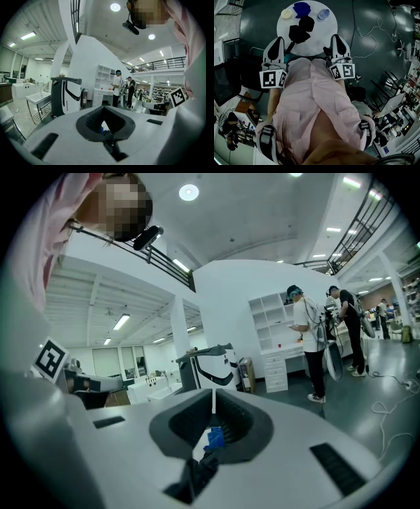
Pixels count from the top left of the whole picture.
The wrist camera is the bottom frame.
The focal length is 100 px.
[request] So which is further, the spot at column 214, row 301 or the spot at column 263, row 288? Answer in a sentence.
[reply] That's the spot at column 214, row 301.
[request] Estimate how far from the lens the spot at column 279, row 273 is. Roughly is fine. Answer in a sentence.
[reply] The camera is 1.8 m from the spot at column 279, row 273.
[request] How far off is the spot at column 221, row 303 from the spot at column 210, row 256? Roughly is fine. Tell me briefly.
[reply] Straight line: 4.2 m.
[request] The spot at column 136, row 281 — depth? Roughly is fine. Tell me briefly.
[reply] About 1.3 m from the camera.
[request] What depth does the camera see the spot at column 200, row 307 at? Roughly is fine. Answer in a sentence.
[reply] I'd estimate 2.8 m.
